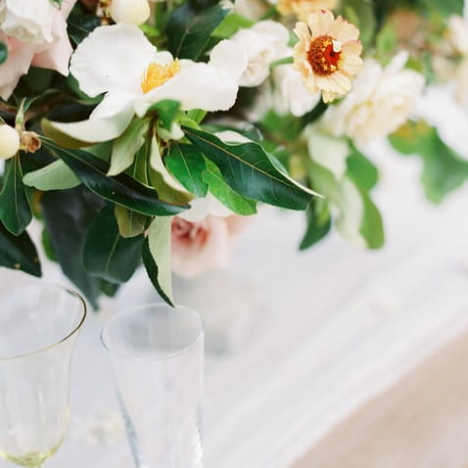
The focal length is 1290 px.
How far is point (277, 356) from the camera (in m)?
0.994
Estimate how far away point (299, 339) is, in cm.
101.6
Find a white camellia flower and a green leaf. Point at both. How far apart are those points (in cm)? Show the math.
White camellia flower: at (146, 79), depth ≈ 69.8 cm
Green leaf: at (114, 184), depth ≈ 70.1 cm
Difference across the image ≈ 5.9 cm
Depth difference = 70.1 - 69.8 = 0.3 cm
Straight-line distance = sqrt(difference across the image^2 + depth difference^2) = sqrt(5.9^2 + 0.3^2) = 5.9 cm
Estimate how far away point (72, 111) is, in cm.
79.1
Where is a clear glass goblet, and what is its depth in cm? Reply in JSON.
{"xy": [166, 429], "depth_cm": 75.9}
